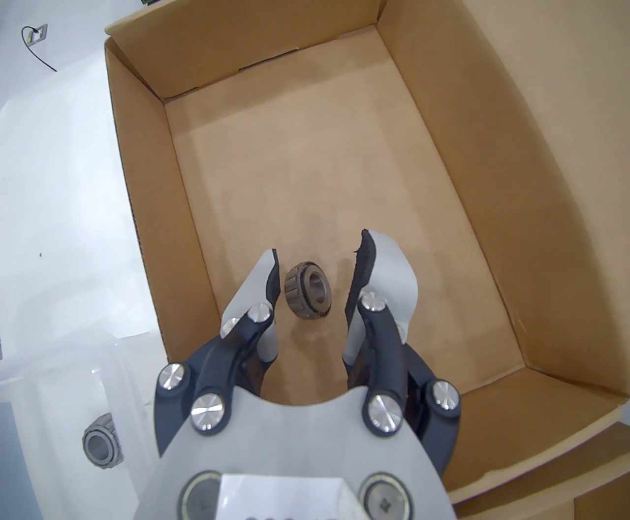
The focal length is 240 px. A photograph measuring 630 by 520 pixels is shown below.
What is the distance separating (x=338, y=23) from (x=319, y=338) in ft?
0.811

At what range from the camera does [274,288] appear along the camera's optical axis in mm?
108

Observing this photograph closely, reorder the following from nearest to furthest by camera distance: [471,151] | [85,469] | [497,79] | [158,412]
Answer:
1. [158,412]
2. [497,79]
3. [471,151]
4. [85,469]

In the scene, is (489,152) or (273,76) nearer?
(489,152)

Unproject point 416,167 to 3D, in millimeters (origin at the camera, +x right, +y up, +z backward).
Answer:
(82, 62, -174)

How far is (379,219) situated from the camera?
0.563ft

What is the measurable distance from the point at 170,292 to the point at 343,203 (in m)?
0.127

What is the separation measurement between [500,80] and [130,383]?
32.0cm

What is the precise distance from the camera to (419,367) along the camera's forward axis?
7.5 cm

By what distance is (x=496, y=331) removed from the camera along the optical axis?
0.508 ft

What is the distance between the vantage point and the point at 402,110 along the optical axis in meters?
0.180

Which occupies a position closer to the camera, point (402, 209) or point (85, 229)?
point (402, 209)

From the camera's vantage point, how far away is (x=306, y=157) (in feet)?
0.596

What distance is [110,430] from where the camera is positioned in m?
0.160

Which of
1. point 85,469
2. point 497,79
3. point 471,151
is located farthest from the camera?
point 85,469

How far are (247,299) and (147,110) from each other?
0.175m

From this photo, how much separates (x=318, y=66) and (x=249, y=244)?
159 mm

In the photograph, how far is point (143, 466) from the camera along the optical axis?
169mm

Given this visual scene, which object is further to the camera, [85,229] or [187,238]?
[85,229]

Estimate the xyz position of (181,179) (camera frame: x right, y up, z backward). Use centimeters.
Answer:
(-10.1, 5.6, -18.8)

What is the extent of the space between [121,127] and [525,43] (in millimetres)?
234

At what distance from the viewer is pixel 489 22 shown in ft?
0.379

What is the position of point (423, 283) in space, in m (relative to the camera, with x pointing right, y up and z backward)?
(0.082, -0.024, -0.164)
